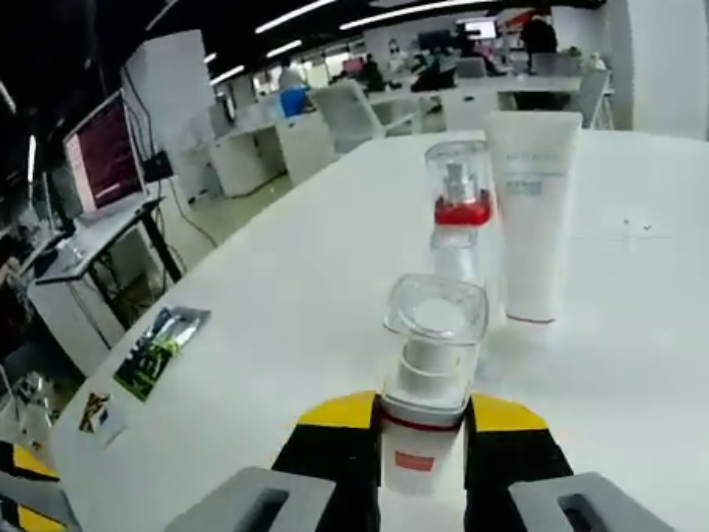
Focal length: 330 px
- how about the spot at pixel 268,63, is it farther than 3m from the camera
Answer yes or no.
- Yes
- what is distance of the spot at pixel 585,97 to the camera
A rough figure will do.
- I'd say 1.3m.
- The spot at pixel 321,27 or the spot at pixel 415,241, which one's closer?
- The spot at pixel 415,241 is nearer the lens.
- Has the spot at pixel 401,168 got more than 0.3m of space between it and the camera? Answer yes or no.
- Yes
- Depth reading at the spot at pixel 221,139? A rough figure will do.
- Approximately 3.4m.
